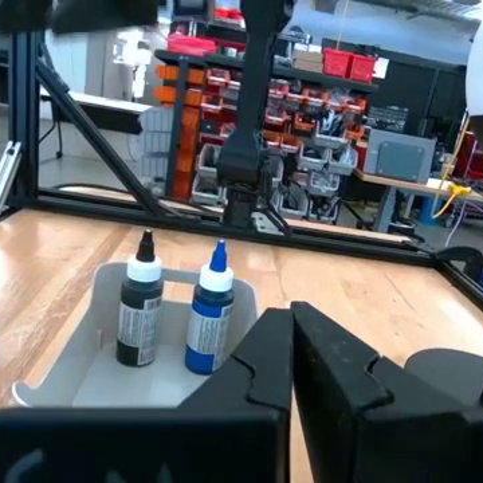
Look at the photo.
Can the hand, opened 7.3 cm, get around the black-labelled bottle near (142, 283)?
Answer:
yes
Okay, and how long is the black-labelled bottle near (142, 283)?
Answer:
11.9 cm
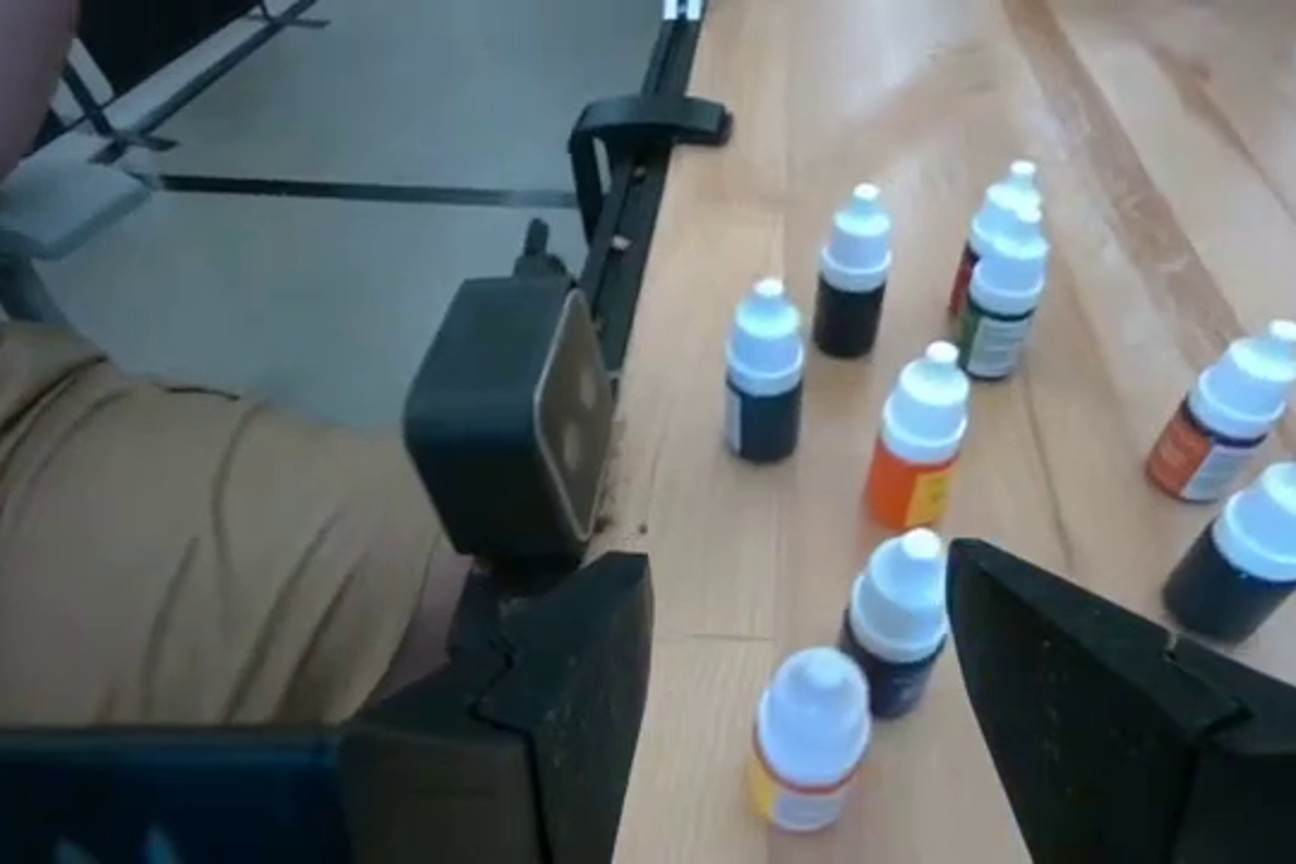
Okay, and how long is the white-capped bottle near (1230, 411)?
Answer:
4.7 cm
